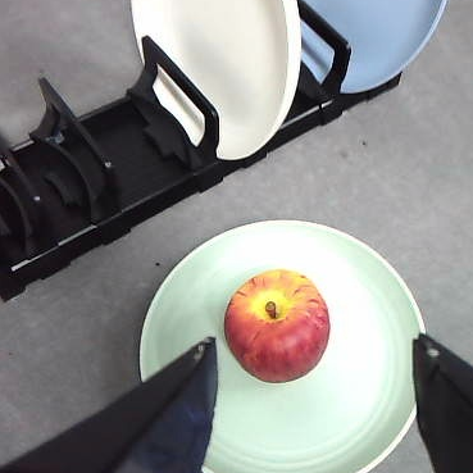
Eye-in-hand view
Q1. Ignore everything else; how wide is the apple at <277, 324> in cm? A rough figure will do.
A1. 7

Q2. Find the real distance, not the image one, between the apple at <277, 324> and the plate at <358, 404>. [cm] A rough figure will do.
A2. 9

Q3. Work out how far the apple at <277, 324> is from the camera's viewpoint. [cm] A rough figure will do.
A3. 36

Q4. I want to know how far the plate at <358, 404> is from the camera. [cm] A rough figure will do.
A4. 41

